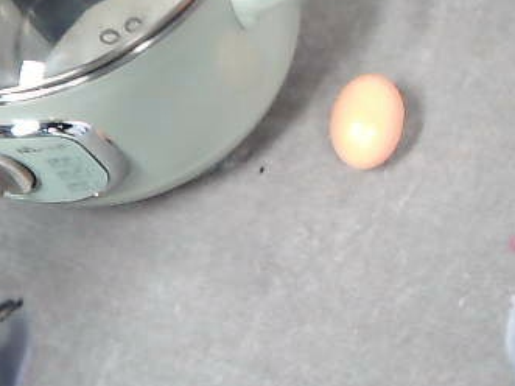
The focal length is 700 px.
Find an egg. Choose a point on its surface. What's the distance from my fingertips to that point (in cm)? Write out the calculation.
Where the fingertips would meet: pixel (284, 318), depth ≈ 13.4 cm
Egg: pixel (367, 111), depth ≈ 40.0 cm
Forward = object depth - fingertip depth = 40.0 - 13.4 = 26.6 cm
Right of the fingertips ≈ 4.8 cm
Down from the fingertips ≈ -6.7 cm
Total distance = √(forward² + right² + down²) = √(26.6² + 4.8² + (-6.7)²) = 27.8 cm
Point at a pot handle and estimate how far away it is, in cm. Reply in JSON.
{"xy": [249, 2], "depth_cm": 34.6}
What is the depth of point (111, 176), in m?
0.374
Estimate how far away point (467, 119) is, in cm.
42.3
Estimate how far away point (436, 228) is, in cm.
39.8
